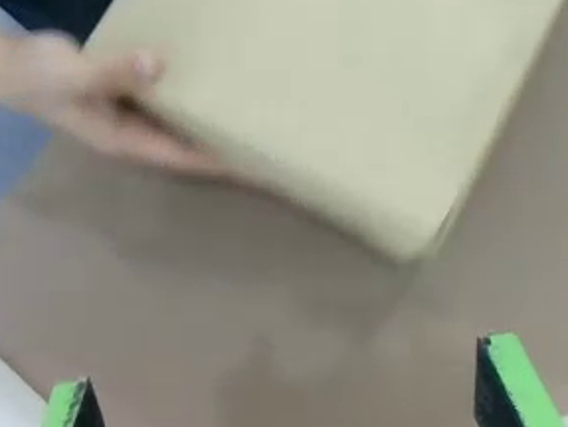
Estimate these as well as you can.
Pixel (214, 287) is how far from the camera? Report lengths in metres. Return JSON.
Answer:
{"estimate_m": 0.480}
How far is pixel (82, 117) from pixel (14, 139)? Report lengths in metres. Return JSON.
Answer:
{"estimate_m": 1.244}
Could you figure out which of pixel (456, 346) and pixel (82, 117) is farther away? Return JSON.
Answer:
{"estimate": "pixel (456, 346)"}
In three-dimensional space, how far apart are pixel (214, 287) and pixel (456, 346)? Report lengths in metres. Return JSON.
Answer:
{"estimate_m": 0.165}
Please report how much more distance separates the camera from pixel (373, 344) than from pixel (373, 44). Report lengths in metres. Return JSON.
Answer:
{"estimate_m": 0.083}
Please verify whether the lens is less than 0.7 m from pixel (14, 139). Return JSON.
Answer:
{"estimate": false}
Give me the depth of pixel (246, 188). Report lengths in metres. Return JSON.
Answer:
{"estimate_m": 0.491}
